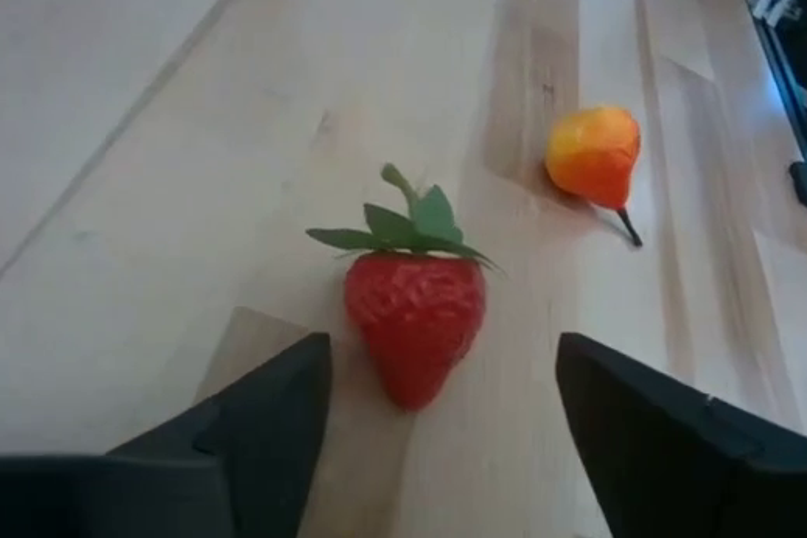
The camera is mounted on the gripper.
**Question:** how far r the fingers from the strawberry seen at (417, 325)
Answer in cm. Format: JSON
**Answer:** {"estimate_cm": 1.5}

